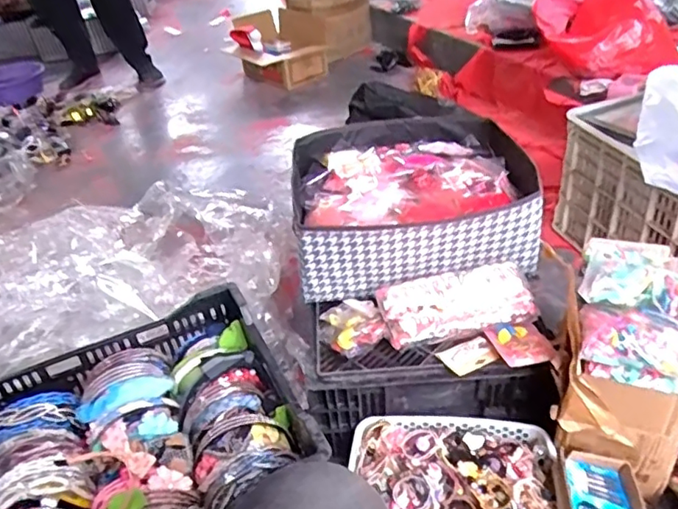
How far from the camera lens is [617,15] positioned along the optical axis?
1.639m

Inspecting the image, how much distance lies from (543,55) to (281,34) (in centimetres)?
122.3

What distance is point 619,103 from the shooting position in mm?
1269

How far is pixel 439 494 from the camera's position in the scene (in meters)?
0.798

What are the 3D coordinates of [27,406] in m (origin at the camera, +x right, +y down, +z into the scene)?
(-0.490, 0.240, 0.902)

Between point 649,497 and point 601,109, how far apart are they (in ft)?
2.680

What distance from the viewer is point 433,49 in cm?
232.7

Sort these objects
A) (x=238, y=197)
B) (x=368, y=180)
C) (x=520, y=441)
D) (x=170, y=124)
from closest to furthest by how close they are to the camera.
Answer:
(x=520, y=441) < (x=368, y=180) < (x=238, y=197) < (x=170, y=124)

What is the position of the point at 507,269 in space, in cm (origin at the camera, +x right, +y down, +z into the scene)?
(27.1, 2.5, 92.3)

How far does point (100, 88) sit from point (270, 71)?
2.674 feet

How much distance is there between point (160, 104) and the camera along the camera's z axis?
2.429 meters

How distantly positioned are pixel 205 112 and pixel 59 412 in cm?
161.9

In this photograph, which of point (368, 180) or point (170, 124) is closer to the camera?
point (368, 180)

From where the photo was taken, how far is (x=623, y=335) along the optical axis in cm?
74.8

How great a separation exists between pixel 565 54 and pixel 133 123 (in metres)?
1.725

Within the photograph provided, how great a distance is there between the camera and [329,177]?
1043 mm

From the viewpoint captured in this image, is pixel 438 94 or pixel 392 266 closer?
pixel 392 266

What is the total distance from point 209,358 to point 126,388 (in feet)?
0.432

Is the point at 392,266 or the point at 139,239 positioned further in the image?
the point at 139,239

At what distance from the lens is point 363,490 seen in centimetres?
45.2

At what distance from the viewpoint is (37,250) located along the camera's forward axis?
1224mm

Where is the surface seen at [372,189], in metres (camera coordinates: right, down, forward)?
(0.056, -0.109, 0.967)

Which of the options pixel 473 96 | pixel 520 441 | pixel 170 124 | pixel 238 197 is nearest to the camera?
pixel 520 441
